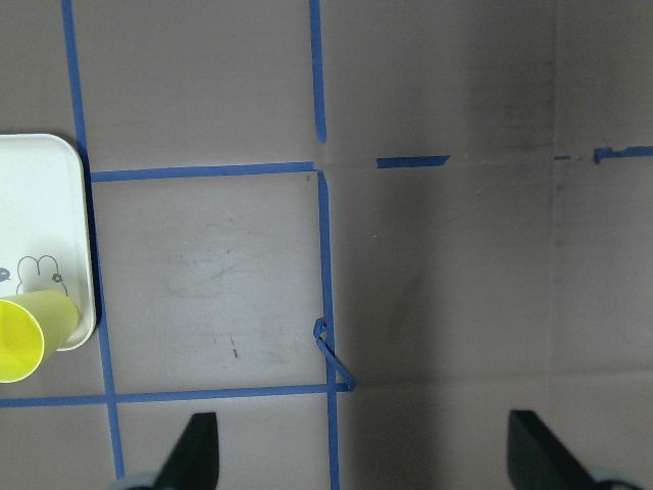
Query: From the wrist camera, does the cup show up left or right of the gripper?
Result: left
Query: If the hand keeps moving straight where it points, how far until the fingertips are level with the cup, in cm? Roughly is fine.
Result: 25 cm
